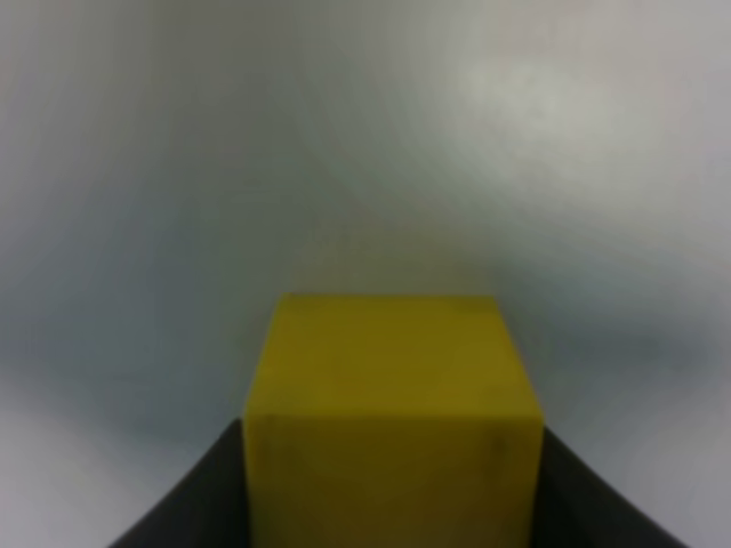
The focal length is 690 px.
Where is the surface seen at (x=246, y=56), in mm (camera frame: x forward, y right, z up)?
(128, -22, 39)

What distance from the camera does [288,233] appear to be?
0.465ft

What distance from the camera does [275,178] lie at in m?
0.14

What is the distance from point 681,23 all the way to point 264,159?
0.08 meters

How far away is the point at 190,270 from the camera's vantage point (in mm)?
147

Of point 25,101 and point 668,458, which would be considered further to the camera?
point 668,458

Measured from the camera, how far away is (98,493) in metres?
0.17

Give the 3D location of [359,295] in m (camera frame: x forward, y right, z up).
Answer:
(0.145, -0.001, -0.005)

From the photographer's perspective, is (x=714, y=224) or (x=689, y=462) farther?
(x=689, y=462)

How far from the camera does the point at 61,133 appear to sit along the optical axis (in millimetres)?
136

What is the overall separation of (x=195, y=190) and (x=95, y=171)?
0.02 m

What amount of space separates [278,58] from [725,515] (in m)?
0.14

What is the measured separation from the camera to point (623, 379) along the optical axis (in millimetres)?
151

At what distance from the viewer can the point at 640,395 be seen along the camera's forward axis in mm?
152

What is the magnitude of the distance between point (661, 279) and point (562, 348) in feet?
0.08

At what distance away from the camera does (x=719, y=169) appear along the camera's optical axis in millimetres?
131

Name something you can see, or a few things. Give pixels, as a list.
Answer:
- yellow cube (388, 412)
